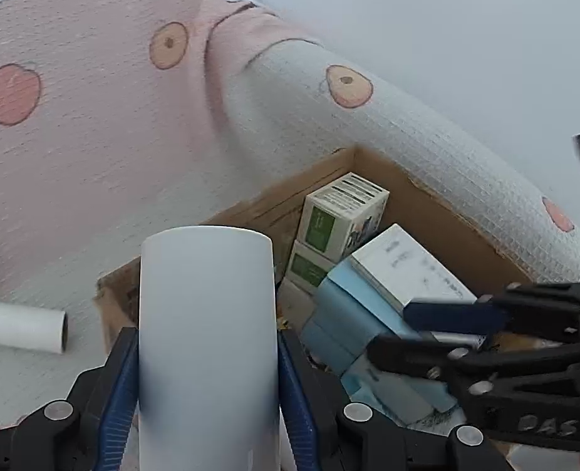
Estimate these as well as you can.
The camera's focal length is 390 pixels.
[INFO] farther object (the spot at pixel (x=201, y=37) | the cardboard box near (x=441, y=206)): spot at pixel (x=201, y=37)
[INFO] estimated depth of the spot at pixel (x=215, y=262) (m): 0.105
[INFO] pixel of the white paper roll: (x=208, y=388)
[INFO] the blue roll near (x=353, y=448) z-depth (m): not in frame
